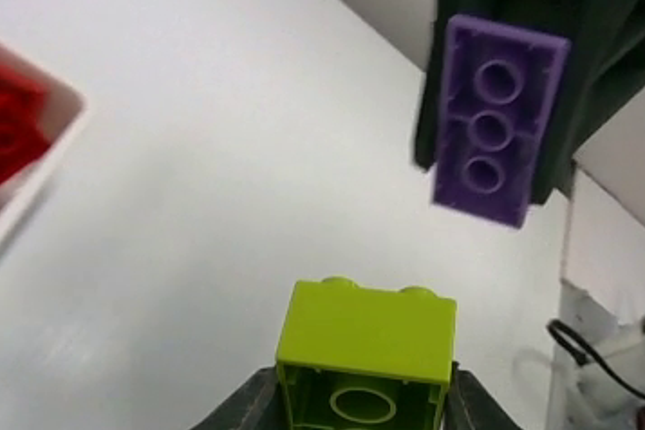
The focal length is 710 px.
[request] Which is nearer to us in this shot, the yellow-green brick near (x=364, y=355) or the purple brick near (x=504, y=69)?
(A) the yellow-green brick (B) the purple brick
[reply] A
